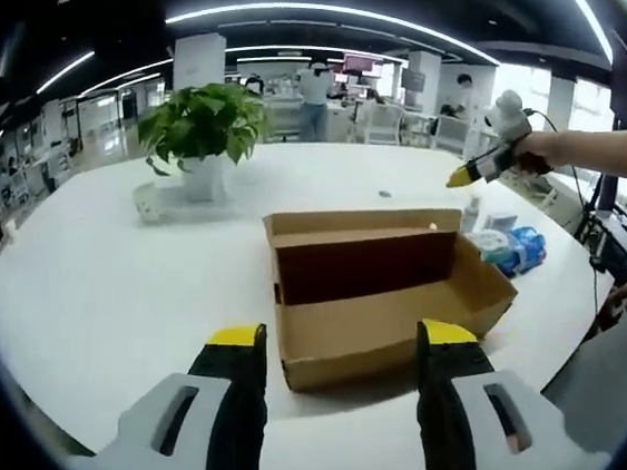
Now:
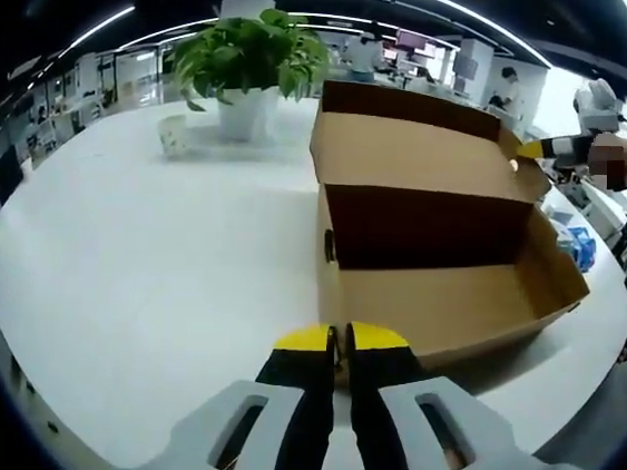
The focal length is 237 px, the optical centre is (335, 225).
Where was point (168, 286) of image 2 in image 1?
[167, 331]
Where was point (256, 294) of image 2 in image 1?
hidden
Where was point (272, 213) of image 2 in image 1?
[236, 265]
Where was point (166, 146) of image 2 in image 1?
[142, 214]
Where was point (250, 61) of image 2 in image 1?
[202, 130]
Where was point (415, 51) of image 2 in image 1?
[363, 74]
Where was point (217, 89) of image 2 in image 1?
[178, 160]
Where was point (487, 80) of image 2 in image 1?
[437, 90]
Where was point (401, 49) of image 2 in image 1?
[349, 74]
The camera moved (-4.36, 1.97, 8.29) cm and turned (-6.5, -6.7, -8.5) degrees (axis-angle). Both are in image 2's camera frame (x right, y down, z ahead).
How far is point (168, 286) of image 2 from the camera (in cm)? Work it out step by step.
Same point in image 1: (167, 331)
Lens distortion: too large to triangulate
Depth by eye: about 20.0 cm
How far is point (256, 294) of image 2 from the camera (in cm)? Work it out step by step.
Same point in image 1: hidden, so can't triangulate
Depth by eye: about 21.7 cm
